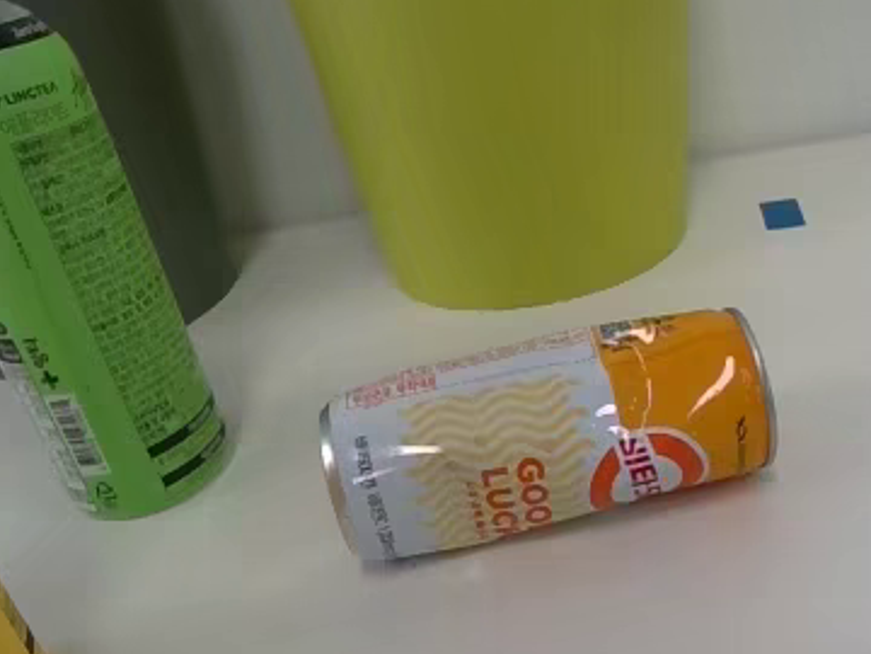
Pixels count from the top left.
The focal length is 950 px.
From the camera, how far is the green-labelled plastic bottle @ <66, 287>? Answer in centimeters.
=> about 30.2 cm
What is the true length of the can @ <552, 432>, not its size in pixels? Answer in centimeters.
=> about 13.1 cm
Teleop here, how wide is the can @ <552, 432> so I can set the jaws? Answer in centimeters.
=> about 5.6 cm
